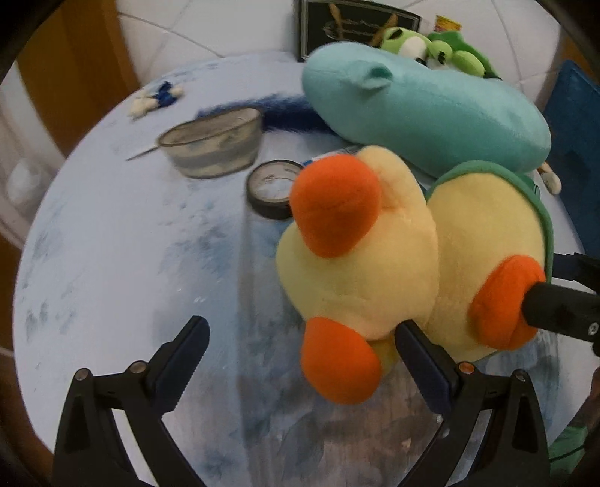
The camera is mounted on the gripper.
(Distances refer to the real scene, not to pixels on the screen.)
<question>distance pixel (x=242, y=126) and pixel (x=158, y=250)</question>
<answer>133 mm</answer>
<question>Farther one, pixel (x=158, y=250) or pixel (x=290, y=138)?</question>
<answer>pixel (x=290, y=138)</answer>
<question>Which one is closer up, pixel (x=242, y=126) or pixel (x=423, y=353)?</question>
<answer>pixel (x=423, y=353)</answer>
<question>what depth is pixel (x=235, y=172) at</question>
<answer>215 mm</answer>
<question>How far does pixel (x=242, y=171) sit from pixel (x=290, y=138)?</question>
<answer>71 mm</answer>
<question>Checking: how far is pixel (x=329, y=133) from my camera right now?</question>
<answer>238 mm</answer>
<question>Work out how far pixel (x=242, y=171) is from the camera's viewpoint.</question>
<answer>215 mm</answer>
